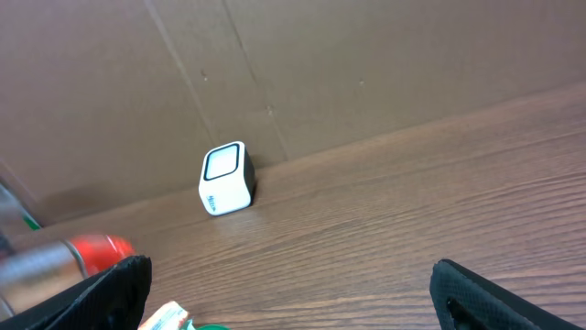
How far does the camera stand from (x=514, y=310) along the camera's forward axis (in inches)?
2.41

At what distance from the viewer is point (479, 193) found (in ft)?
1.18

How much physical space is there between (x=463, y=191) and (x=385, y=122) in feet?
0.81

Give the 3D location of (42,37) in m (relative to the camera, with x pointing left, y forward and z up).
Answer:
(0.519, 0.616, 0.265)

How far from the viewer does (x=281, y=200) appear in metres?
0.52

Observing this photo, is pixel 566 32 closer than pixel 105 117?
Yes

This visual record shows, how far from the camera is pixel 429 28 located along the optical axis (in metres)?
0.50

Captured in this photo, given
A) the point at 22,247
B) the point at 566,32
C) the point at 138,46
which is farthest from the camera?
the point at 22,247

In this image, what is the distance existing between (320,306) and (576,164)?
34.1cm

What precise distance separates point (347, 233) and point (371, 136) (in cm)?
28.1

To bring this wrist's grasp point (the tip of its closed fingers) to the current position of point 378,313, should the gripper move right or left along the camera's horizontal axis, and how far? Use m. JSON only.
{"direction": "right", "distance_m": 0.082}

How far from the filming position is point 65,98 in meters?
0.68

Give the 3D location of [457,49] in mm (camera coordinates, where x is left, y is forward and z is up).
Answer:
(-289, 509, 197)

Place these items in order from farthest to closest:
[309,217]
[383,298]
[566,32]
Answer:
[566,32] → [309,217] → [383,298]

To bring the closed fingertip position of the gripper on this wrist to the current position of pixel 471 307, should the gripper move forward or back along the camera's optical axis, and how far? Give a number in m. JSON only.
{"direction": "back", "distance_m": 0.021}

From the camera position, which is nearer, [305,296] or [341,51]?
[305,296]

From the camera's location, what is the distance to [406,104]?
565 millimetres

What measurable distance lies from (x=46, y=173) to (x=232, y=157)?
0.61 metres

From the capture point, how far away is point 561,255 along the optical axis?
0.853 ft

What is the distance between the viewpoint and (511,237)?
29.2 cm

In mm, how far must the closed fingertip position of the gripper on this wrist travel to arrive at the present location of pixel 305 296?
249

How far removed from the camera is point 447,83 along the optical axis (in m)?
0.54

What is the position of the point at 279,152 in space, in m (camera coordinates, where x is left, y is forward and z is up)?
(0.023, 0.655, 0.024)

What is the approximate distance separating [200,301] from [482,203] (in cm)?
36.0

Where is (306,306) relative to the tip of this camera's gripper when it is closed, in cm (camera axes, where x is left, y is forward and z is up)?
(-1.7, 21.3, -11.3)

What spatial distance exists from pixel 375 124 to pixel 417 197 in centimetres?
23.2
